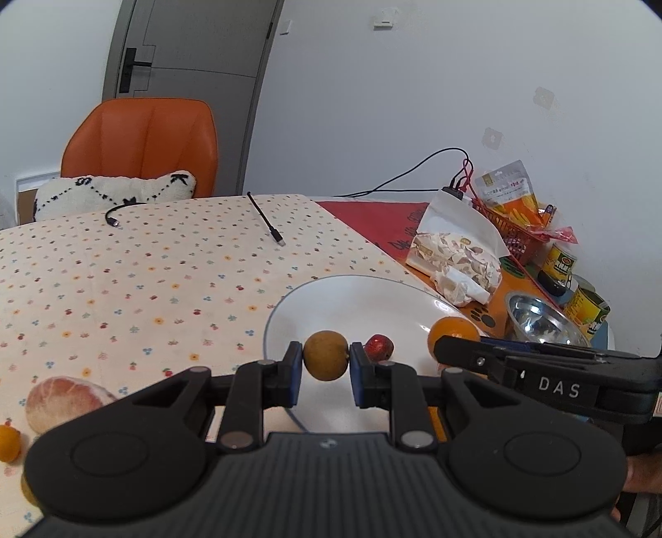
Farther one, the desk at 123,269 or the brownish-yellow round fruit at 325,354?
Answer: desk
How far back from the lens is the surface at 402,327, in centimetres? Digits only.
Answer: 28.4
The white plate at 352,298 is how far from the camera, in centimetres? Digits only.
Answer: 28.3
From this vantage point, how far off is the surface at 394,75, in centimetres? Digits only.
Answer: 87.3
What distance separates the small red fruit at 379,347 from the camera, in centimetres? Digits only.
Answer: 23.4
